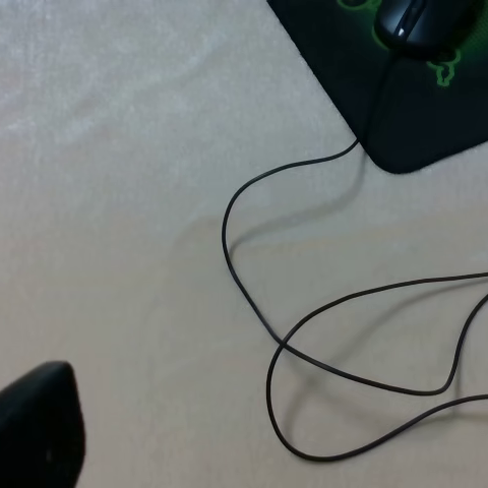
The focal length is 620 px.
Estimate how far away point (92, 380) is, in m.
0.340
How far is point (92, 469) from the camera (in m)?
0.316
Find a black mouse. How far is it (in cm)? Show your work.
Pixel: (415, 25)
Opposite edges: (375, 26), (455, 26)
Size in pixels = 455 - 375 = 80 px
True size ≈ 6.0 cm
Distance = focal length · true size / size in pixels = 620 · 6.0 / 80 = 46.5 cm
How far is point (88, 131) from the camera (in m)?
0.429
